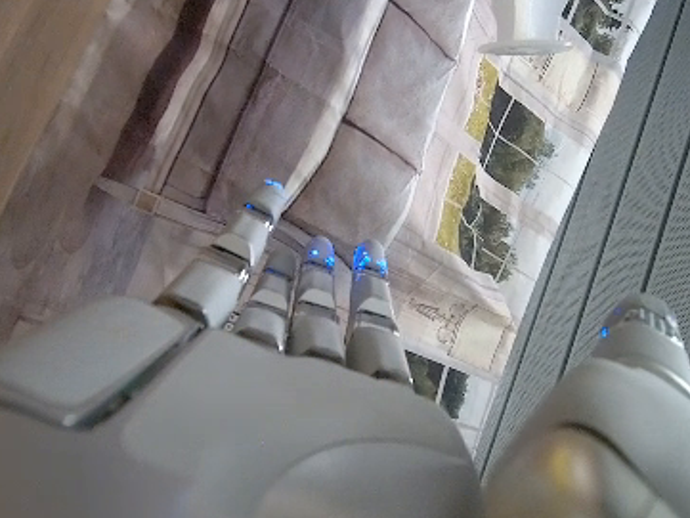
[request] distance from the spot at pixel x=469, y=18 to the spot at pixel x=119, y=0 in millimeters? Number only.
[reply] 506
[request] For the spot at pixel x=534, y=176 and the spot at pixel x=165, y=241, whose distance to the camera is larger?
[reply] spot at pixel x=534, y=176
[request] What's the range from the camera to the spot at pixel x=469, y=18 in millimeters? Number only.
[reply] 682
